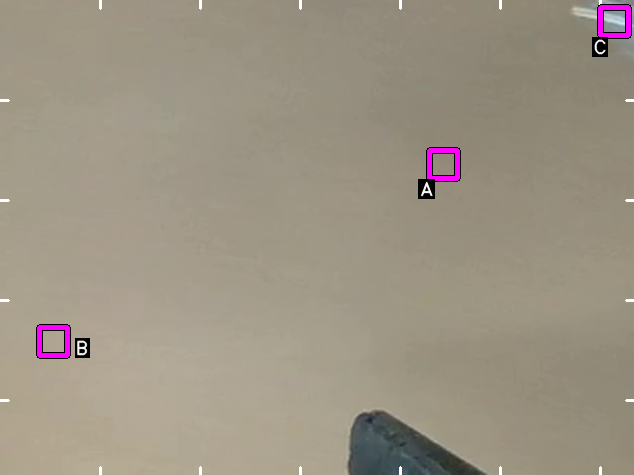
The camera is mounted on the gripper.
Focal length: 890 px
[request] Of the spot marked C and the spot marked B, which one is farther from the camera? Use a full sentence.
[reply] Of the spot marked B and the spot marked C, the one farther from the camera is the spot marked B.
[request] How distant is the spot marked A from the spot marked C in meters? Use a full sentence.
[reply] In the real scene, the spot marked C and the spot marked A are separated by 0.053m, point to point.
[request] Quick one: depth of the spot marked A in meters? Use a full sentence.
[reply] From where the picture was taken, the spot marked A is about 0.259m away.
